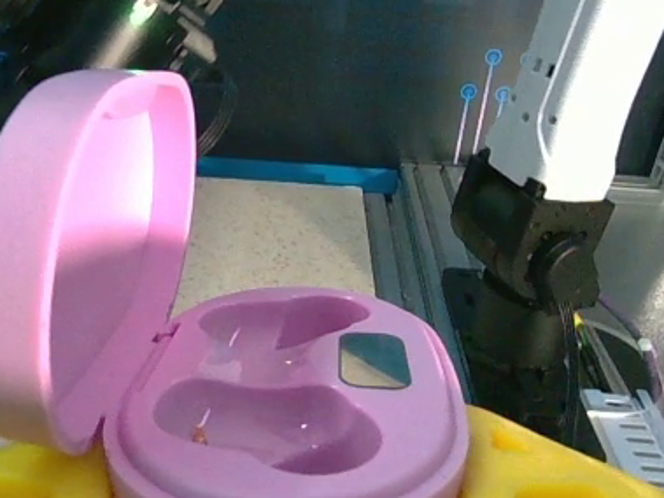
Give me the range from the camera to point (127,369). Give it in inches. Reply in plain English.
Judging by eye, point (127,369) is 3.2 inches from the camera.
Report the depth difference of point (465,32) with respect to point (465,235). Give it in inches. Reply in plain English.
Behind point (465,235), at a greater camera distance, sits point (465,32), by 9.6 inches.
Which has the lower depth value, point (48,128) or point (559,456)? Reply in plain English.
Looking at point (48,128) and point (559,456), the camera sits closer to point (48,128).
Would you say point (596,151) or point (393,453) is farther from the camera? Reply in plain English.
Between point (596,151) and point (393,453), the object deeper in the scene is point (596,151).
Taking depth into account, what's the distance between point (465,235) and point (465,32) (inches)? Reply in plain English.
The direct distance between point (465,235) and point (465,32) works out to 12.9 inches.
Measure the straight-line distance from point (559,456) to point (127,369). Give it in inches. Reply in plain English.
The distance from point (559,456) to point (127,369) is 2.0 inches.
